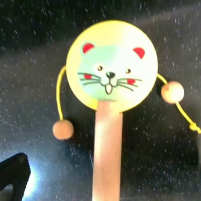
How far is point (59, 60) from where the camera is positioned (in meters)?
0.117

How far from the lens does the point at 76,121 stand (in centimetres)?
11.6

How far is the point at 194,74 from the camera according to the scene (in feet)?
0.328

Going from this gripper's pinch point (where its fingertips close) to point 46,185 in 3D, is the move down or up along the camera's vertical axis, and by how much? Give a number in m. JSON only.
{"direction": "down", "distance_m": 0.024}

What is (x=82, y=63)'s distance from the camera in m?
0.099

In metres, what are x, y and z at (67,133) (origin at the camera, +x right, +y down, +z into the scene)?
(-0.019, 0.019, 0.109)

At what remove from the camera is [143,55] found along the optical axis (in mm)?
93

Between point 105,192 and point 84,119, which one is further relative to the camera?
point 84,119

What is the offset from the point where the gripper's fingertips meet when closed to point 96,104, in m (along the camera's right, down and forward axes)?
(-0.010, -0.030, 0.001)

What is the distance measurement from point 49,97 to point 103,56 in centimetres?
4.6

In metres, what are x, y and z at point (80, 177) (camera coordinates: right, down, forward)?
(-0.012, 0.049, 0.117)

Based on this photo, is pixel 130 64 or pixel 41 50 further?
pixel 41 50

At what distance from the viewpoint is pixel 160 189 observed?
106 millimetres

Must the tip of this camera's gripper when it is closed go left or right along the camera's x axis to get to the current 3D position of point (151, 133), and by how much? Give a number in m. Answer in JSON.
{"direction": "right", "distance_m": 0.023}

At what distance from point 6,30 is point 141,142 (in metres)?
0.111

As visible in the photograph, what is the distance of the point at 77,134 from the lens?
116 mm

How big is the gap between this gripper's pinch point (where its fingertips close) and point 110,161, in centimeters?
0.5

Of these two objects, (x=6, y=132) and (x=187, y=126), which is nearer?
(x=187, y=126)

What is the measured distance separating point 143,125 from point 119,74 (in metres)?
0.034

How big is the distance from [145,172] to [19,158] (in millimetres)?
70

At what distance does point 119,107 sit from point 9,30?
88 mm

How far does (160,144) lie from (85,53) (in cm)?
6.7

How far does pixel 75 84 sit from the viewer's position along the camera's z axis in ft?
0.336

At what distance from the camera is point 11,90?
0.125 metres

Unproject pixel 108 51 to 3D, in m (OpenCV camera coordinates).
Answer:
(0.004, -0.025, 0.095)
